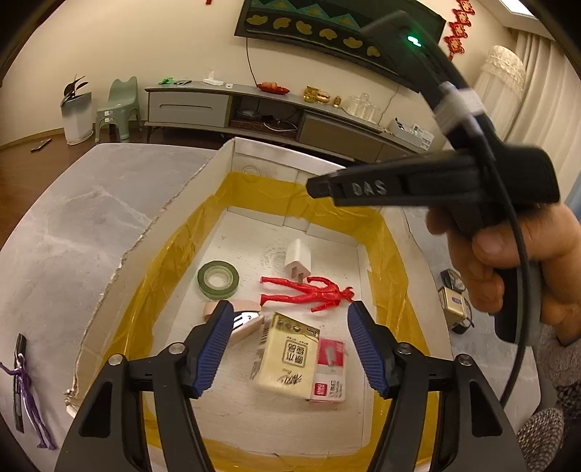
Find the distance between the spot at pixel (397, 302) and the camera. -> Approximately 21.0 cm
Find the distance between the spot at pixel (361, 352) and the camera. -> Approximately 9.3 cm
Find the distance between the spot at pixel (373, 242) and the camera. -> Approximately 30.4 cm
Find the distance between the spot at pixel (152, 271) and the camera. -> Approximately 14.1 cm
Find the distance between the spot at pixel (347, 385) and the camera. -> Approximately 20.1 cm
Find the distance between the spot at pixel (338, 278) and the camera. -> Approximately 30.1 cm
